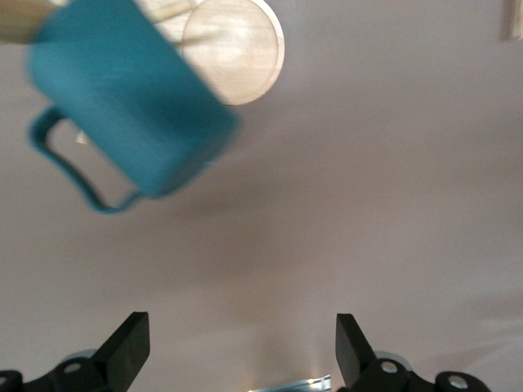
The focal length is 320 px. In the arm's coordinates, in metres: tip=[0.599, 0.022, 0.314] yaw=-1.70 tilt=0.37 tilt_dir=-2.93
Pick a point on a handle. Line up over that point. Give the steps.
Handle: at (42, 124)
Where the gripper would land: (227, 148)
Error right in the image: about -0.131 m
Error up in the image: about 0.082 m
Image right, in the arm's axes = (cos(yaw), sin(yaw)) = (cos(-1.70), sin(-1.70)) = (-0.129, -0.992)
Image up, in the arm's axes = (-sin(yaw), cos(yaw)) = (0.992, -0.129)
Move = error right * image right + error up * image up = -0.131 * (-0.129, -0.992) + 0.082 * (0.992, -0.129) = (0.098, 0.119) m
New position = tip + move = (0.599, 0.022) + (0.098, 0.119) = (0.697, 0.141) m
Distance to move = sqrt(0.098^2 + 0.119^2) = 0.154 m
Lined up before the move (within 0.02 m)? 0.154 >= 0.02, so no
